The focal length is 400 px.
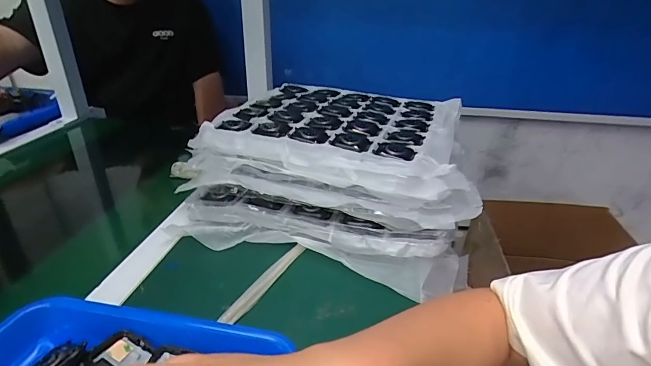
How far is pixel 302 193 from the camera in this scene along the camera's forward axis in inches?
18.26

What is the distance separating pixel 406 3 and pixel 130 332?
1.630 ft

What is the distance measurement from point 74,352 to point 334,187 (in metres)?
0.283

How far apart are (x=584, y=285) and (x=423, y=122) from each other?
30.2 centimetres

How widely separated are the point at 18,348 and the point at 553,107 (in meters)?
1.001

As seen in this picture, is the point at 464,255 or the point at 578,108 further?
the point at 464,255

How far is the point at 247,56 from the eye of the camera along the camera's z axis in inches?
28.40

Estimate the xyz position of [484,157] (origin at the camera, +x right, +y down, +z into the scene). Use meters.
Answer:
(0.454, -0.073, 1.131)

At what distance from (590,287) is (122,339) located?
1.157ft

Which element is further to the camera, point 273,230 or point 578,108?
point 578,108

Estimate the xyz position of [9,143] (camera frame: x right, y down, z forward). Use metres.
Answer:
(-0.577, -0.072, 0.725)

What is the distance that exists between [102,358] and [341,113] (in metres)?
0.387

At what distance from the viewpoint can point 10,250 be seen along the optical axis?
155.3cm

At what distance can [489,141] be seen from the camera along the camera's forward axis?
108.6 cm

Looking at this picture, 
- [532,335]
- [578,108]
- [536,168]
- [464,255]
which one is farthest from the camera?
[536,168]

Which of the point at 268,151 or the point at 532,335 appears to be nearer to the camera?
the point at 532,335

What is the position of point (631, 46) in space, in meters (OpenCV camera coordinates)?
(0.572, -0.255, 0.741)

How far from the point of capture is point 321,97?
60.4cm

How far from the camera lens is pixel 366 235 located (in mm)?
450

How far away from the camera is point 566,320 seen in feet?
0.873

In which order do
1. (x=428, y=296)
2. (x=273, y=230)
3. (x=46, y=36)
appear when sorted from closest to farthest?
(x=428, y=296) → (x=273, y=230) → (x=46, y=36)

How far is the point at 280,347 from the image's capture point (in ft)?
1.017

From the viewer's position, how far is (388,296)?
405mm
